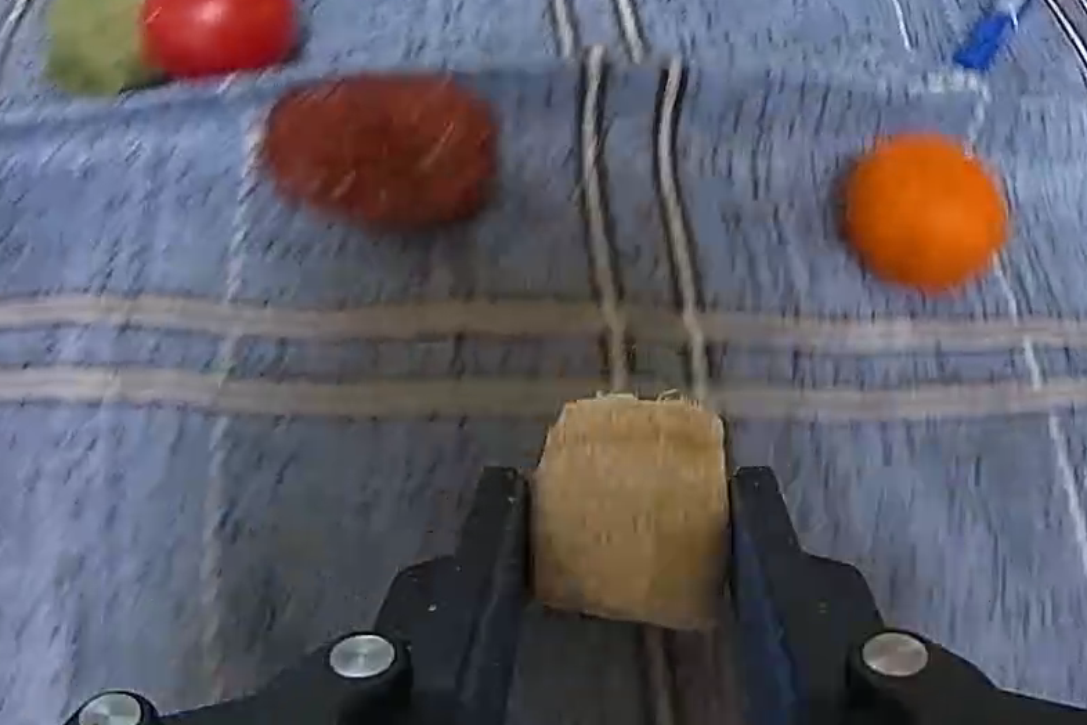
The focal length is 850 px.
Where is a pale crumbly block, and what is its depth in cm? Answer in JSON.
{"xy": [628, 489], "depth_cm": 10.9}
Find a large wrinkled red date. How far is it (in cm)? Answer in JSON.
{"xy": [390, 152], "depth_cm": 14.0}
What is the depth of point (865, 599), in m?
0.088
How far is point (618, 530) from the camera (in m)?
0.108
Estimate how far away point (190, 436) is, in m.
0.127
